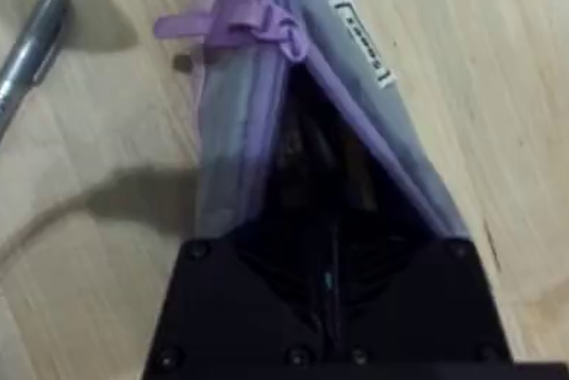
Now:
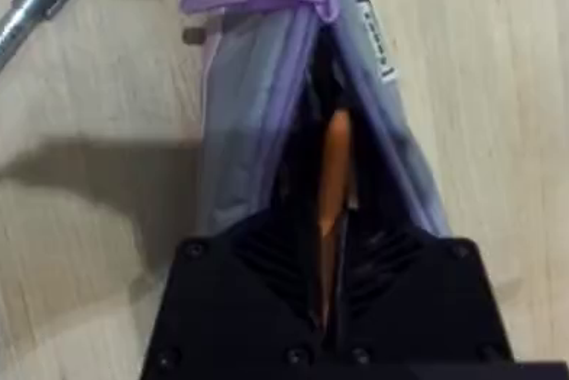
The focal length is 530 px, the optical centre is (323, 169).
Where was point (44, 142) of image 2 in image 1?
[51, 207]
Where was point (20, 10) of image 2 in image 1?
[7, 81]
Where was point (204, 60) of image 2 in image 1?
[197, 97]
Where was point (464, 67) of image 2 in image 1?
[475, 56]
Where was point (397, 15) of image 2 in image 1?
[393, 14]
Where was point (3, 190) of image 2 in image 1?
[18, 262]
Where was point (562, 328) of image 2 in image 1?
out of view
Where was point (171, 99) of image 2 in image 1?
[171, 143]
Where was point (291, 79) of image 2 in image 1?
[266, 104]
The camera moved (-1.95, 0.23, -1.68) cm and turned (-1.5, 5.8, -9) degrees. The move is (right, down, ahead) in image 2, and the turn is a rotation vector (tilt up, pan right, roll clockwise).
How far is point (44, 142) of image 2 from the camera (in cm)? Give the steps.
Same point in image 1: (51, 207)
Lens distortion: small
With the camera's turn undone = (51, 207) rotated by (1.5, -5.8, 9) degrees = (-22, 145)
Disparity in x = -22 - 44 = -66 px
Pixels from centre = -22 - 323 = -345 px
Depth = (focal length · move right - pixels from centre · move ahead) / disparity = (530 · (-1.95) - (-345) · (-1.68)) / (-66) = (-1033.5 - 579.6) / (-66) = -1613.1 / (-66) = 24.4 cm
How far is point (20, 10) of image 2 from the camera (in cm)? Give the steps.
Same point in image 1: (7, 81)
Lens distortion: small
With the camera's turn undone = (7, 81) rotated by (1.5, -5.8, 9) degrees = (-52, 4)
Disparity in x = -52 - 20 = -72 px
Pixels from centre = -52 - 323 = -375 px
Depth = (focal length · move right - pixels from centre · move ahead) / disparity = (530 · (-1.95) - (-375) · (-1.68)) / (-72) = (-1033.5 - 630) / (-72) = -1663.5 / (-72) = 23.1 cm
